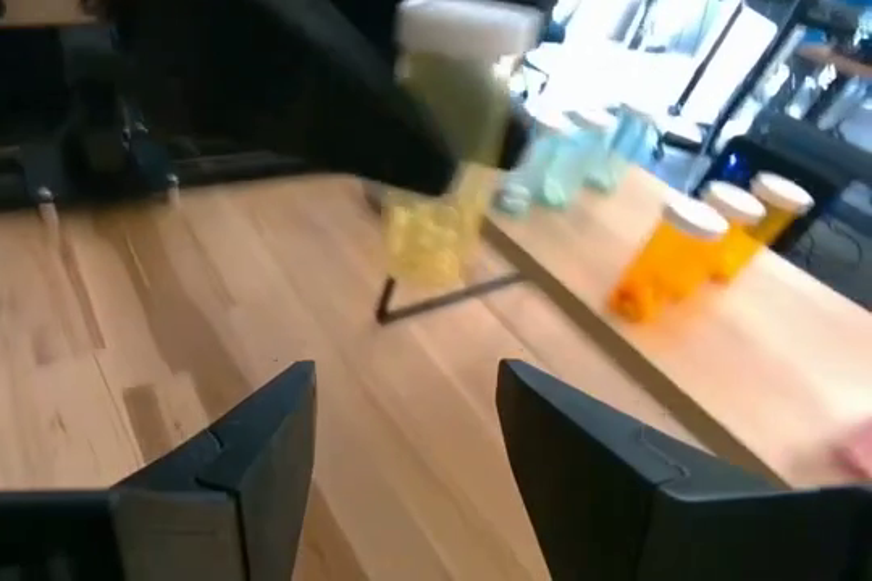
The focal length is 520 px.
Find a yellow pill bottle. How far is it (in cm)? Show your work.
Location: (666, 275)
Edge pixels: (638, 321), (708, 205)
Size in pixels = √((708 − 638)² + (321 − 205)²) = 135 px
True size ≈ 6.3 cm
Distance = focal length × true size / size in pixels = 520 × 6.3 / 135 = 24.3 cm
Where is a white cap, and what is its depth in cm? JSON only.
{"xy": [730, 199], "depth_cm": 25.4}
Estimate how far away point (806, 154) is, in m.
2.18
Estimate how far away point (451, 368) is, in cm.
41.5
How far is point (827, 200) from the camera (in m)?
2.12
